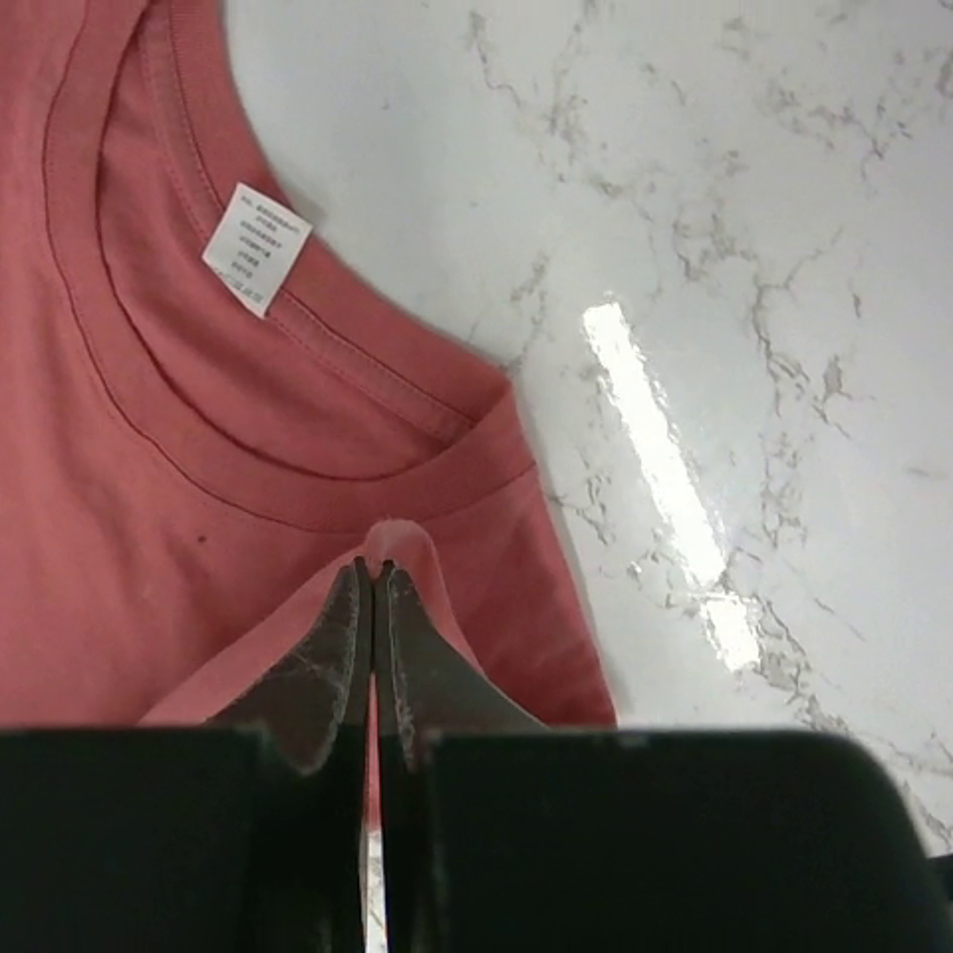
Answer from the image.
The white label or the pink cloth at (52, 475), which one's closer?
white label
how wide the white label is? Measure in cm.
2.6
